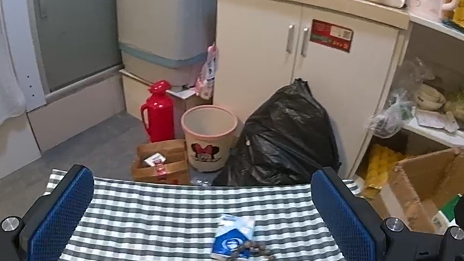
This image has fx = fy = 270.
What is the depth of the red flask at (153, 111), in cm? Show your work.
Actual size ≈ 14.2 cm
Opposite edges: (140, 112), (172, 110)
Size in pixels = sqrt((172 - 140)^2 + (112 - 110)^2) = 32 px
Distance = focal length * actual size / size in pixels = 270 * 14.2 / 32 = 119.8 cm
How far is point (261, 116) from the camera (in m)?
0.940
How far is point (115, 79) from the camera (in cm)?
145.6
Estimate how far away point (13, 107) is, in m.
0.952
